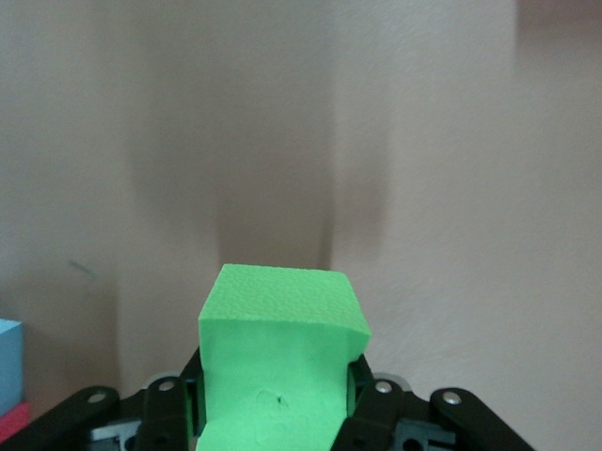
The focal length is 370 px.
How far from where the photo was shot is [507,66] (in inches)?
7.34

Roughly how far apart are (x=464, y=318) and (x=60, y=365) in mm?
260

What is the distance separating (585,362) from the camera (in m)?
0.207

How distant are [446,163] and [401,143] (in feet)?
0.088

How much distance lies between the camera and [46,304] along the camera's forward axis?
23.5 cm

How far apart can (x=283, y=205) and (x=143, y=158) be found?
87mm

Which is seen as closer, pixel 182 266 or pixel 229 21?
pixel 229 21

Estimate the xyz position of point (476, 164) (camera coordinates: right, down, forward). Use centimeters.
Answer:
(9.3, -3.5, 19.6)

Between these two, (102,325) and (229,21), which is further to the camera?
(102,325)

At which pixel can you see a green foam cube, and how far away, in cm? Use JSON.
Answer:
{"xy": [277, 362], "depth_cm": 12.8}

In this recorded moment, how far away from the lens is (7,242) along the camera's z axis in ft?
0.757

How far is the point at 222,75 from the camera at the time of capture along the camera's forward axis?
0.201m

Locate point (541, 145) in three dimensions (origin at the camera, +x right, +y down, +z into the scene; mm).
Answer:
(125, -45, 191)

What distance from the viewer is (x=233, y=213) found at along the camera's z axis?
0.213m

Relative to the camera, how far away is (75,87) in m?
0.210

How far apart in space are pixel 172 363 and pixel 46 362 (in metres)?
0.089

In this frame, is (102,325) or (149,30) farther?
(102,325)

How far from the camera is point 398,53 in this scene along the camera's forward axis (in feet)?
0.624
